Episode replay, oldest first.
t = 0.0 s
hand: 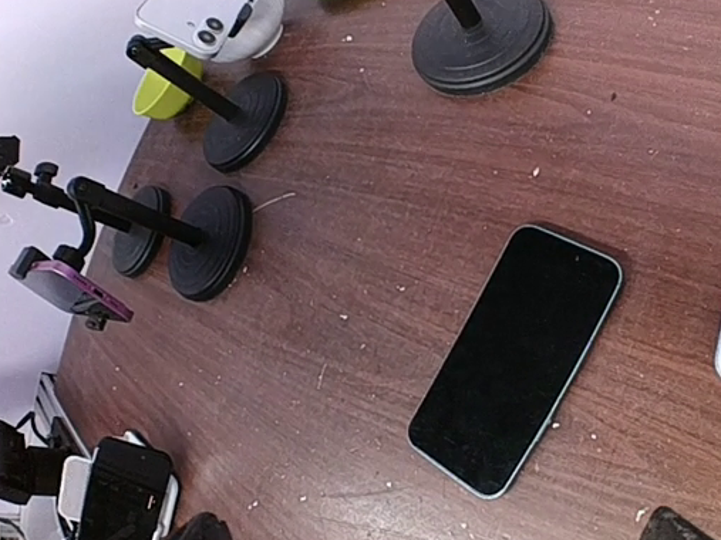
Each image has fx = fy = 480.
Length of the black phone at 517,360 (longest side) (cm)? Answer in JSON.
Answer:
{"result_cm": 14.8}
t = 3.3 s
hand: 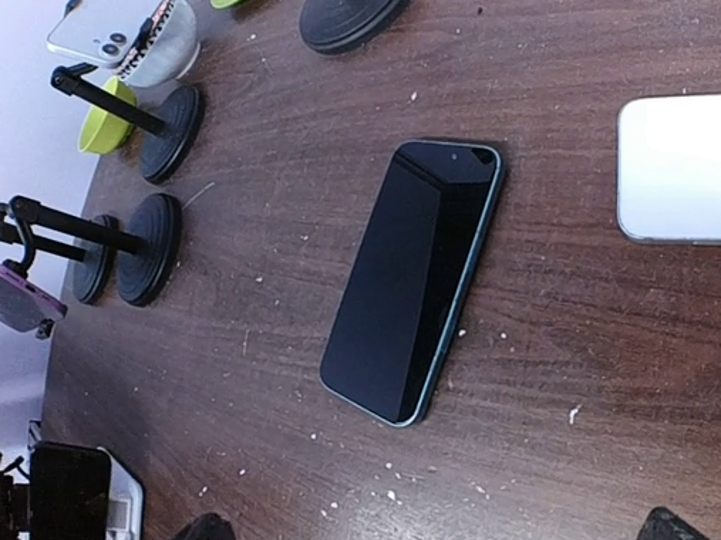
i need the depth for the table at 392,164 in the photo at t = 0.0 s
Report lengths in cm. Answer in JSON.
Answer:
{"result_cm": 34.5}
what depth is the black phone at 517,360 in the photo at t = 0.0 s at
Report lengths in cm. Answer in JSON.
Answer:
{"result_cm": 25.6}
